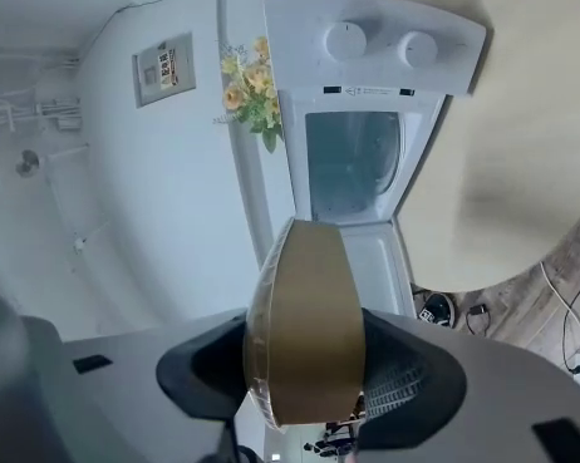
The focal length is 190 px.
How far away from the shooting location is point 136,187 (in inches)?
56.63

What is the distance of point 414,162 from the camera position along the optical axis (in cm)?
28.7

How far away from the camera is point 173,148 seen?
1.276 meters

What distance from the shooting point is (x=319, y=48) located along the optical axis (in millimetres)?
129

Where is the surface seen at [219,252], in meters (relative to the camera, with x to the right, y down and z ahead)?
(-0.655, 0.201, 1.712)

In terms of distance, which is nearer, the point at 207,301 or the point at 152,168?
the point at 152,168

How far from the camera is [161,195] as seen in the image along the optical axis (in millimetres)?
1464

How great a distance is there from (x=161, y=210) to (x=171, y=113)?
0.820 meters

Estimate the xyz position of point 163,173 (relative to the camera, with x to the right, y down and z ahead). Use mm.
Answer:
(-1043, -455, 1374)

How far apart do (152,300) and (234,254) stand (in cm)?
149.9

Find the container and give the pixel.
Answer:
[301, 319]

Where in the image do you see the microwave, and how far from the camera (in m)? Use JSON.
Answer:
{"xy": [373, 107], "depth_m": 0.207}

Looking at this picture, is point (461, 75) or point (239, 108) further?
point (239, 108)

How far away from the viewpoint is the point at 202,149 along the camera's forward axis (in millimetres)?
1276

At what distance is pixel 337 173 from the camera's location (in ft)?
1.852

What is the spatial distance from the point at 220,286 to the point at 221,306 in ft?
1.077

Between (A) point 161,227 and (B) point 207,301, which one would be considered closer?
(A) point 161,227

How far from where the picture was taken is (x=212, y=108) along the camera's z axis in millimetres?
1131

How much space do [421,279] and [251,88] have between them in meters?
0.487
